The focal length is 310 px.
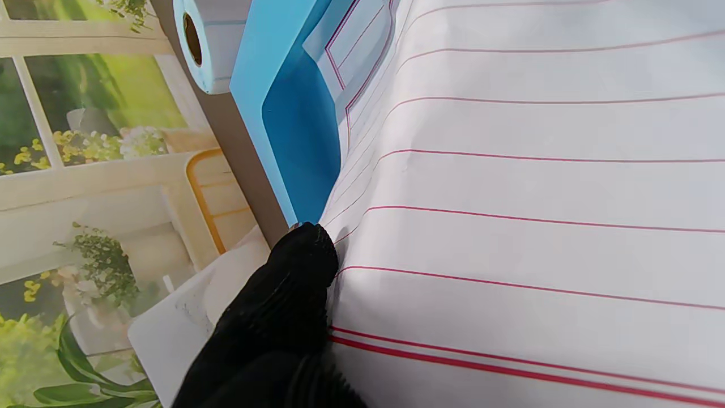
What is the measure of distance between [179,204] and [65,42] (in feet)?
1.03

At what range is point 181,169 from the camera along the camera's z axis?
18.62 inches

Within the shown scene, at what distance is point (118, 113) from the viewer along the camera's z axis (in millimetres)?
461

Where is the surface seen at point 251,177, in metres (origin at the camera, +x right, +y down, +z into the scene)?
(-0.149, -0.057, 0.448)

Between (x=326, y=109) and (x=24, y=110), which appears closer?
(x=326, y=109)

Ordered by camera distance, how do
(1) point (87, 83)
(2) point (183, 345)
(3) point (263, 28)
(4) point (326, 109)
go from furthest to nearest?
1. (1) point (87, 83)
2. (2) point (183, 345)
3. (4) point (326, 109)
4. (3) point (263, 28)

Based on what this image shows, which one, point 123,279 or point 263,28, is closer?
point 263,28

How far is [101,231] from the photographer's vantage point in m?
0.39

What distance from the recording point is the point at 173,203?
44.6 cm

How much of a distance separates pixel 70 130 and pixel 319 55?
0.42 m

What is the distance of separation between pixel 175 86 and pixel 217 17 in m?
0.35

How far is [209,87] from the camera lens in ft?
0.88

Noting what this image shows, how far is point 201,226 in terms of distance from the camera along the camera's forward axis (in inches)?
17.85

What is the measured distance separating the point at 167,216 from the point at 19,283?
0.16 m

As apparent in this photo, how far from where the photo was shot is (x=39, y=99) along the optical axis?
0.42 meters

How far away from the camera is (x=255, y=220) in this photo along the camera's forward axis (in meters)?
0.50

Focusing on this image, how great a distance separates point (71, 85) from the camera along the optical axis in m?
0.45

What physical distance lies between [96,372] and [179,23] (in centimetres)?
36.1

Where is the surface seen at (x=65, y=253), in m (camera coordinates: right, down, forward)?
(-0.339, 0.043, 0.359)

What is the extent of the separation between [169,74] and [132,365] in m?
0.46

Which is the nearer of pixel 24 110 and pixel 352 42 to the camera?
pixel 352 42

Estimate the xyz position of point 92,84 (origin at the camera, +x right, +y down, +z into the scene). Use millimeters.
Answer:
(-394, -199, 461)

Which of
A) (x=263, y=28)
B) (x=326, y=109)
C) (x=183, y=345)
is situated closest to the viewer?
(x=263, y=28)
